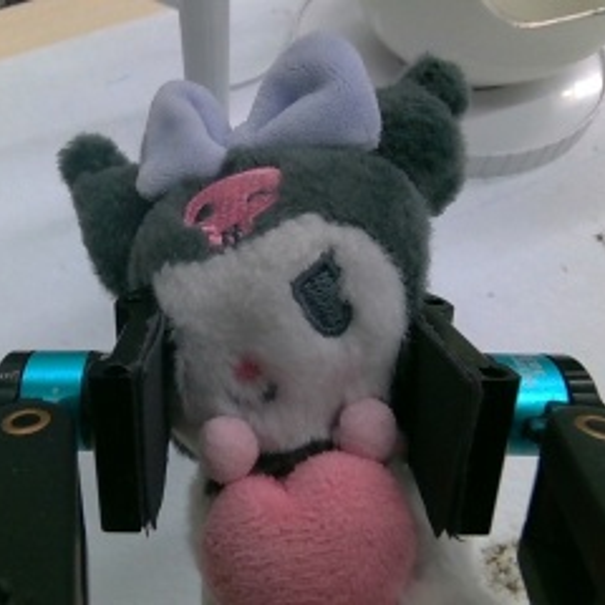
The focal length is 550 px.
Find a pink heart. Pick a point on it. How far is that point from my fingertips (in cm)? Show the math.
Where the fingertips would meet: at (271, 339), depth: about 11.4 cm
Pink heart: at (308, 538), depth: about 7.1 cm
Ahead = object depth - fingertip depth = 7.1 - 11.4 = -4.3 cm
Right of the fingertips: about 0.1 cm
Down from the fingertips: about 2.3 cm
Straight-line distance = sqrt(ahead^2 + right^2 + down^2) = sqrt((-4.3)^2 + 0.1^2 + 2.3^2) = 4.9 cm
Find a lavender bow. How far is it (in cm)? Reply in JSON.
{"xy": [316, 107], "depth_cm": 8.4}
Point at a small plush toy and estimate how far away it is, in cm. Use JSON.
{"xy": [263, 220], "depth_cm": 8.1}
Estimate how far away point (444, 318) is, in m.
0.088
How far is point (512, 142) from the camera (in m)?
0.263
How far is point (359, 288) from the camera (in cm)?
7.9
